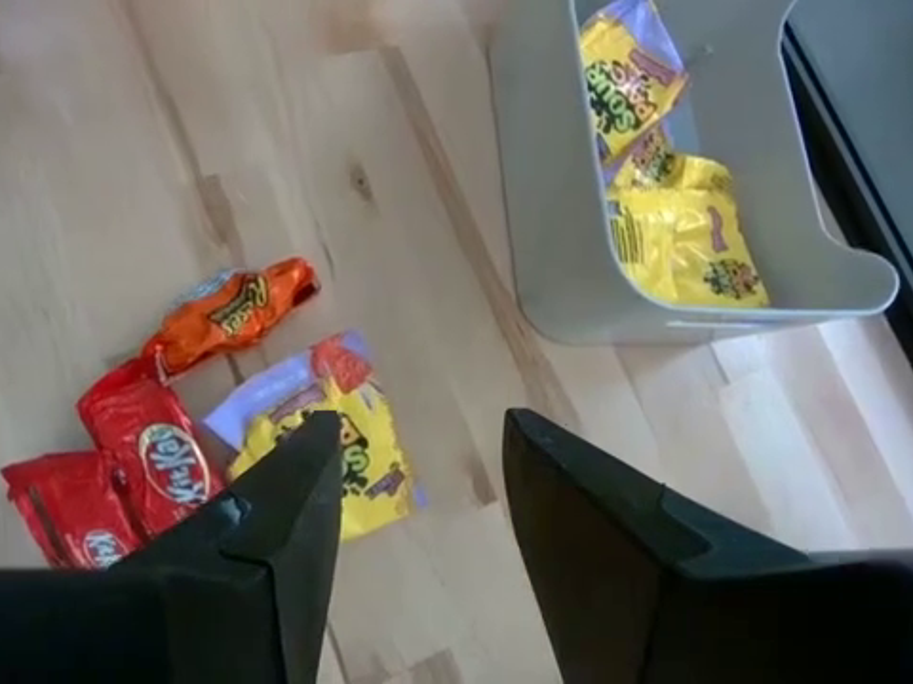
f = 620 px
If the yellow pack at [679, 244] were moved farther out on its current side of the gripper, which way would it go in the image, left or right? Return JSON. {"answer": "right"}
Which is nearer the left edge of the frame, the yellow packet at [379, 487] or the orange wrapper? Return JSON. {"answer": "the orange wrapper"}
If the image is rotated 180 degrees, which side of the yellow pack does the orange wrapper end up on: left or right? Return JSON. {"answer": "right"}
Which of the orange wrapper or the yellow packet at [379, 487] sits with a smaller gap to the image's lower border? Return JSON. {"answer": "the yellow packet"}
